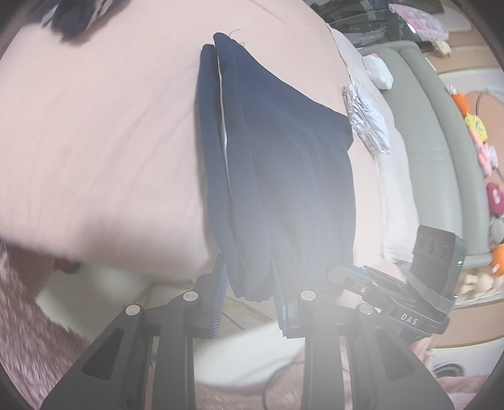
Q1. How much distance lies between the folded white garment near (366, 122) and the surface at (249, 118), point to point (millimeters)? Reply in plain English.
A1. Close to 400 mm.

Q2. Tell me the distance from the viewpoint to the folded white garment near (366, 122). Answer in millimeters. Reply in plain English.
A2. Close to 393 mm.

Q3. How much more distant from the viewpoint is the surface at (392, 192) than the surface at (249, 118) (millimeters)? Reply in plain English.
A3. Something like 318 mm.

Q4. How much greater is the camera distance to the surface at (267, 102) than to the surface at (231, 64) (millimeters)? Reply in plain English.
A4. Around 33 mm deeper.

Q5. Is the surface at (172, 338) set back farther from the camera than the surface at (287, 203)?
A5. No

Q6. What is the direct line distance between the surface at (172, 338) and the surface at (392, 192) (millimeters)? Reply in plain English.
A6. approx 649 mm

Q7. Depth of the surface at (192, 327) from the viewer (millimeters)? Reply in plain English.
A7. The camera is 63 mm from the surface at (192, 327).

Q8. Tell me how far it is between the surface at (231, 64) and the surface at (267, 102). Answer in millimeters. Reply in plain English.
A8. roughly 57 mm

